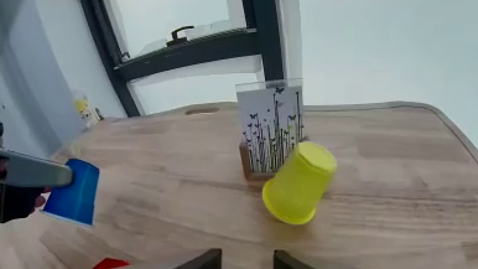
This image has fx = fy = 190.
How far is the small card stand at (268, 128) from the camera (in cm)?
27.2
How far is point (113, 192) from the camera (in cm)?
33.1
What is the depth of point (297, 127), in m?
0.250
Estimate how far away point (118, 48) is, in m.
0.827
